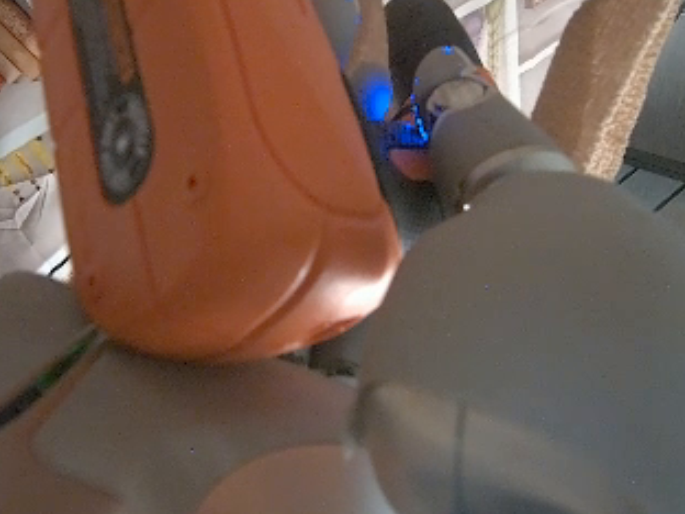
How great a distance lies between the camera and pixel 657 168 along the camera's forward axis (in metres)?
2.18

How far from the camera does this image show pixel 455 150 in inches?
4.07

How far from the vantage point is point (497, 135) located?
0.329 ft

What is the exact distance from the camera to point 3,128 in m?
0.50
